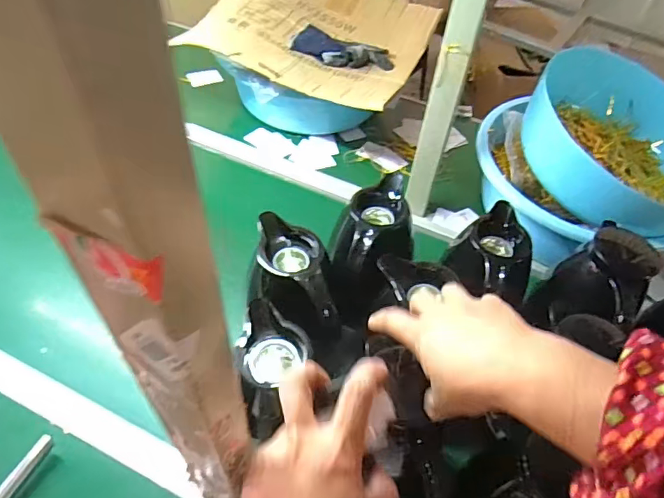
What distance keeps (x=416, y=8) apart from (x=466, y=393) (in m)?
0.943

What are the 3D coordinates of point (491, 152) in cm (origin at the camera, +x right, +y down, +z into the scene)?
(26.9, -16.4, 82.9)

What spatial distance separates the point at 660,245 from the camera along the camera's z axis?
762 millimetres

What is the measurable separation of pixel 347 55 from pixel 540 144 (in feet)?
1.296

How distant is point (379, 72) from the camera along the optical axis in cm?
91.6

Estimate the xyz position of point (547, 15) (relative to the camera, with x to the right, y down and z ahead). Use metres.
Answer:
(1.040, -1.127, 2.363)

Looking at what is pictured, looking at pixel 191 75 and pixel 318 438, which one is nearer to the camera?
pixel 318 438

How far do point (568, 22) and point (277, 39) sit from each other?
1.991 m

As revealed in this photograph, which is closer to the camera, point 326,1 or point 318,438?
point 318,438

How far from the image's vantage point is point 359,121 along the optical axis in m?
1.057

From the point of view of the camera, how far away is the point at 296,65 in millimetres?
892

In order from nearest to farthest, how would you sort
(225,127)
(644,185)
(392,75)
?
(644,185) < (392,75) < (225,127)

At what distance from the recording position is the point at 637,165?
0.841 metres

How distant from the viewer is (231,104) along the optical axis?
1104mm

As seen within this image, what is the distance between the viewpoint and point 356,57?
919mm

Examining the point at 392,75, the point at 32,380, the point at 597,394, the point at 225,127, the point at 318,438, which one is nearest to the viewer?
the point at 597,394

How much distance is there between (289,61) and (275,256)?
1.538ft

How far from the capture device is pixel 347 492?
29.0 cm

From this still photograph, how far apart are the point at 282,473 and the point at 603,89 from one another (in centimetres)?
89.1

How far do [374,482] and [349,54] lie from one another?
782 millimetres

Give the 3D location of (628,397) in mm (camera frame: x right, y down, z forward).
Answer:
(156, 78, 258)

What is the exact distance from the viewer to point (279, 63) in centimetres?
88.1

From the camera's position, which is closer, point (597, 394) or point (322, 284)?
point (597, 394)
